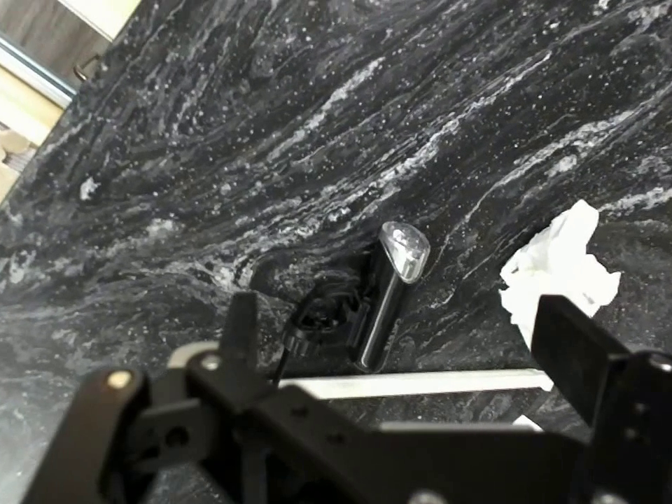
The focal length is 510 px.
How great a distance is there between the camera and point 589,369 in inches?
5.30

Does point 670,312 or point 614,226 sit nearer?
point 614,226

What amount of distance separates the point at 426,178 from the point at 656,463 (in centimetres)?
23.7

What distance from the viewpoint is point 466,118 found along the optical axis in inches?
11.60

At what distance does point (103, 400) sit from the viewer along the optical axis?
9.7 centimetres

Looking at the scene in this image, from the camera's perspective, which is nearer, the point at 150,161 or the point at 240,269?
the point at 150,161

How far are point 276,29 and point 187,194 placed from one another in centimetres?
9.4

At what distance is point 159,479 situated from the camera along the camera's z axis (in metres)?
0.377

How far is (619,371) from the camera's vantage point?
121mm

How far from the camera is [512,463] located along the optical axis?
9.0cm

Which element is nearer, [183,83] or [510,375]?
[183,83]

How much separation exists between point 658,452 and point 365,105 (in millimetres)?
220

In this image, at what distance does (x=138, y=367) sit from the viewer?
311mm

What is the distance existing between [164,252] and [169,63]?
101mm

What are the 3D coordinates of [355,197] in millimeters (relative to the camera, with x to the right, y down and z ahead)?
(11, -32, 299)

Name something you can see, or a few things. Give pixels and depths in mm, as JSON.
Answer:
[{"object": "white strip", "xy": [425, 383], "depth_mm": 391}, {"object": "crumpled white paper", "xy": [558, 269], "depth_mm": 323}]

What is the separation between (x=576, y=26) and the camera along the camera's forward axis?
0.286 metres

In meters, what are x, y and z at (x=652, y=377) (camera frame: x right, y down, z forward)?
(0.066, 0.026, 0.113)
